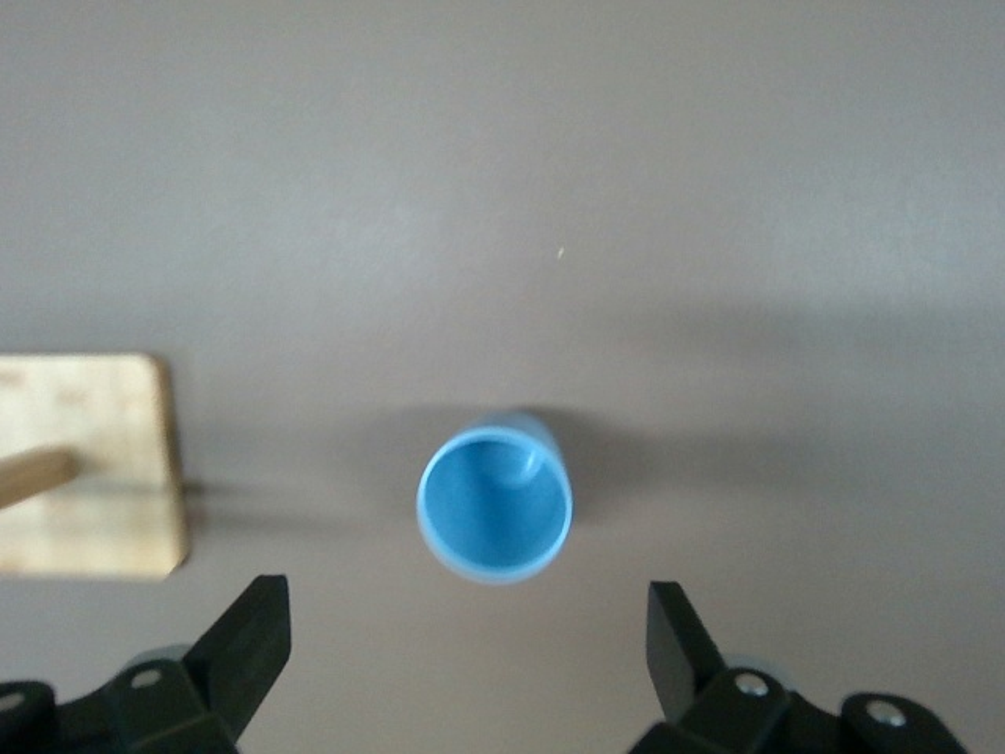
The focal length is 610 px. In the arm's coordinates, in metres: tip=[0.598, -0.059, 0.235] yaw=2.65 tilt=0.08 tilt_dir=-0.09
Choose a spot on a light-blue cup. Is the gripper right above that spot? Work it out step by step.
Light-blue cup: at (493, 503)
Spot straight below the gripper: (518, 433)
Error right in the image ~ -0.016 m
Error up in the image ~ -0.042 m
Image right, in the arm's axes = (cos(yaw), sin(yaw)) = (cos(2.65), sin(2.65)) = (-0.882, 0.472)
Image up, in the arm's axes = (-sin(yaw), cos(yaw)) = (-0.472, -0.882)
Move = error right * image right + error up * image up = -0.016 * (-0.882, 0.472) + (-0.042) * (-0.472, -0.882) = (0.034, 0.029) m
Goal = tip + move = (0.598, -0.059) + (0.034, 0.029) = (0.632, -0.030) m
Distance to move = sqrt(0.034**2 + 0.029**2) = 0.045 m
Lined up (within 0.02 m)? 0.045 >= 0.02, so no
